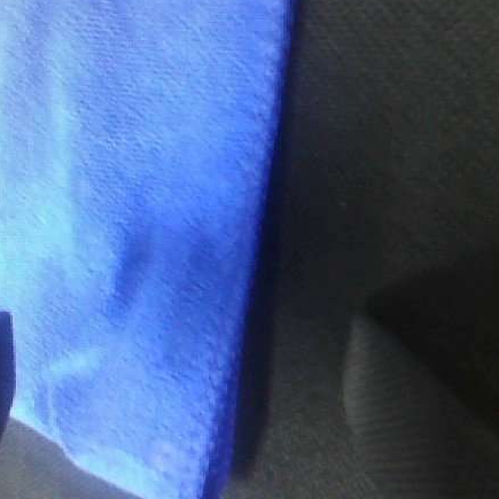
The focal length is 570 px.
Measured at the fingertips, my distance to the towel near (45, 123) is 8 centimeters.
